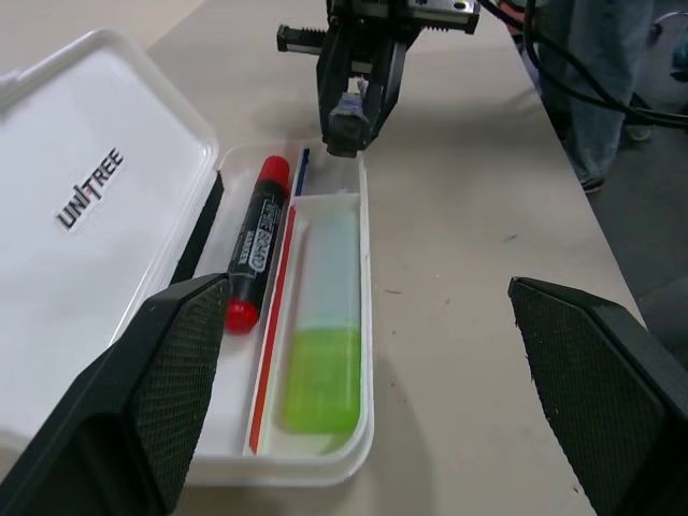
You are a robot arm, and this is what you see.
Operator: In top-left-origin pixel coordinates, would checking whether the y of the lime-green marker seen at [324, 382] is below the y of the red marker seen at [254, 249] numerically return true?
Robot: no
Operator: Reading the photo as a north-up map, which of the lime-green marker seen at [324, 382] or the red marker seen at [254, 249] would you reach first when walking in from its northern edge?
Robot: the red marker
